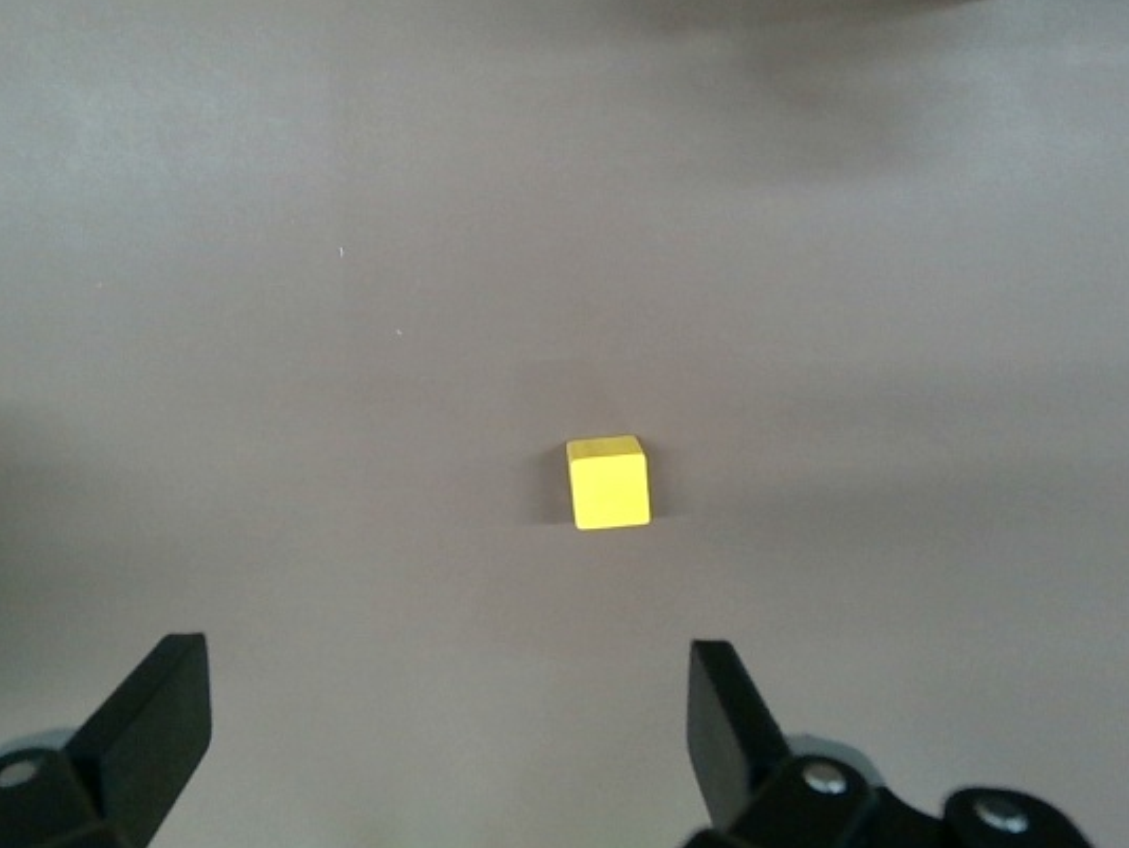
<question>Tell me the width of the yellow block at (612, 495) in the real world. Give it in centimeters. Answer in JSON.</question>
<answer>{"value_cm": 4.9}</answer>
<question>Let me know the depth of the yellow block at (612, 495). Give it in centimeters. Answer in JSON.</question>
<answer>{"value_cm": 54.2}</answer>
